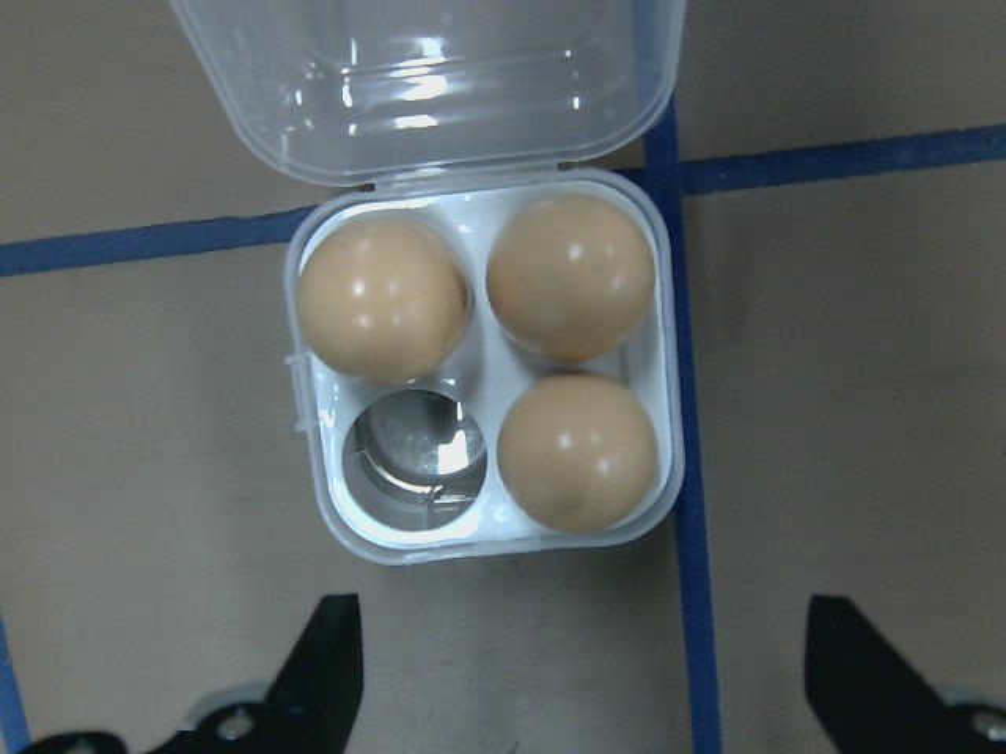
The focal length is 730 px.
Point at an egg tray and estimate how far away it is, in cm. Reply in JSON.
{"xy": [488, 373], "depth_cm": 19.6}
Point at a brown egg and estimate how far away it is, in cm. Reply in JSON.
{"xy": [577, 440], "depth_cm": 17.5}
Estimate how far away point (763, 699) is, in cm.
24.1
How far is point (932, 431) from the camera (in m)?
0.227
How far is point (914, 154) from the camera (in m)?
0.216
